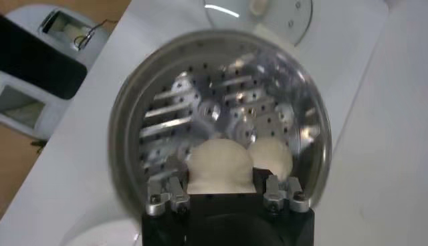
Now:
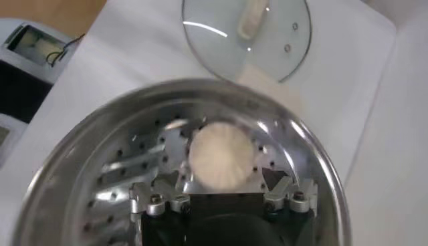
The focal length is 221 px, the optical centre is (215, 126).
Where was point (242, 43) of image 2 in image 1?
[253, 18]
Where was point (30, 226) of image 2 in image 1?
[116, 123]
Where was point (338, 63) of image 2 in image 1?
[335, 37]
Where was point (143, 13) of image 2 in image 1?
out of view
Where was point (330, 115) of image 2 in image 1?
[327, 82]
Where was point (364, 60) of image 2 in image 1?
[359, 35]
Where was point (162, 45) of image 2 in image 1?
[187, 20]
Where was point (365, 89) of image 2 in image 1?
[358, 59]
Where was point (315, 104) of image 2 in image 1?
[315, 72]
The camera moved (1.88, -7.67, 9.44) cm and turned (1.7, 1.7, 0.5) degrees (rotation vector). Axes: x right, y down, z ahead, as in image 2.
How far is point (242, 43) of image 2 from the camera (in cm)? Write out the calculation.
In image 1: (253, 18)
Lens distortion: small
With the camera's turn undone = (253, 18) rotated by (-1.7, -1.7, -0.5) degrees = (245, 26)
Parallax in y = 26 - 43 = -17 px
Pixels from centre = 26 - 126 = -100 px
Depth = (focal length * move down - pixels from centre * move ahead) / parallax = (221 * (-7.67) - (-100) * 9.44) / (-17) = (-1695.07 - (-944)) / (-17) = -751.07 / (-17) = 44.2 cm
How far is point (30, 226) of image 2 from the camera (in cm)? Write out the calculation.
In image 1: (116, 123)
Lens distortion: small
With the camera's turn undone = (116, 123) rotated by (-1.7, -1.7, -0.5) degrees = (108, 130)
Parallax in y = 130 - 226 = -96 px
Pixels from centre = 130 - 126 = 4 px
Depth = (focal length * move down - pixels from centre * move ahead) / parallax = (221 * (-7.67) - 4 * 9.44) / (-96) = (-1695.07 - 37.76) / (-96) = -1732.83 / (-96) = 18.1 cm
